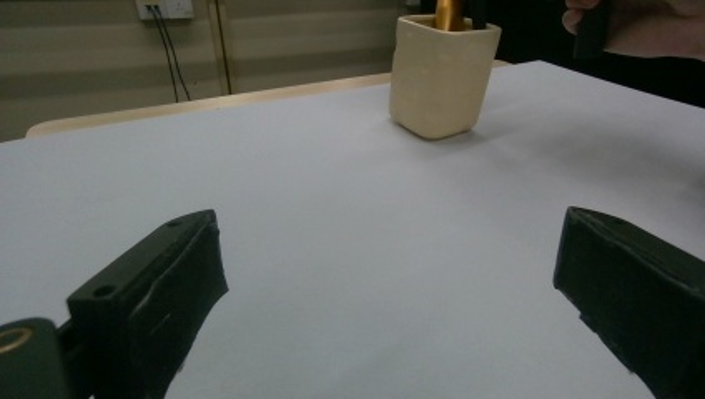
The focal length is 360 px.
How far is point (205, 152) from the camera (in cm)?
33.8
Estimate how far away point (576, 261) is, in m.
0.089
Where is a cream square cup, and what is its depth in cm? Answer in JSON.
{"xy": [441, 67], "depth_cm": 32.9}
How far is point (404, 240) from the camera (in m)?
0.255
